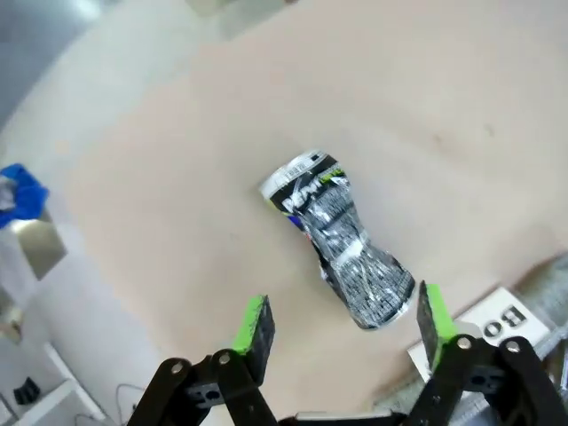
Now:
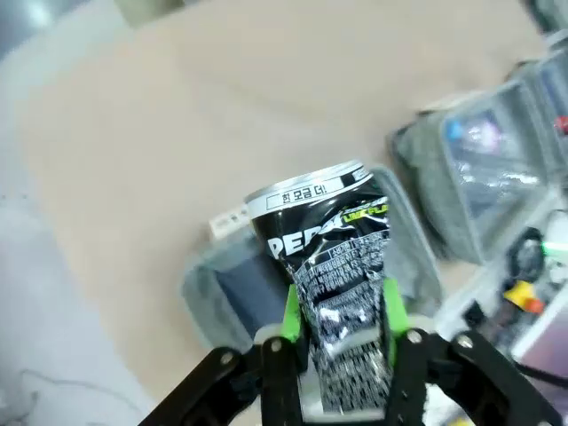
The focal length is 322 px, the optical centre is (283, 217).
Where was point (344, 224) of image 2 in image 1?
moved
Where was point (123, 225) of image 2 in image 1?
[283, 365]
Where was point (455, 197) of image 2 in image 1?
out of view
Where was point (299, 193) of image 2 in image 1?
moved
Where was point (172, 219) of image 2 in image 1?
[354, 353]
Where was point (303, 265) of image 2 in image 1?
moved
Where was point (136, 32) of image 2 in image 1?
[246, 49]
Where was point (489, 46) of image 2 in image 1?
out of view
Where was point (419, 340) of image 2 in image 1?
on the gripper
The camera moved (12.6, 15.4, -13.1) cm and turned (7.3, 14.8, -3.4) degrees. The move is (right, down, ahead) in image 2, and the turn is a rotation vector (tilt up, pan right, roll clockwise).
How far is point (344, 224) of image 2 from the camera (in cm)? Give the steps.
Match in image 1: it moved, so can't triangulate
Depth ≈ 11.6 cm
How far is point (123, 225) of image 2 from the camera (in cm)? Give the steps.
Match in image 1: (283, 365)
Lens distortion: too large to triangulate
Depth ≈ 37.4 cm
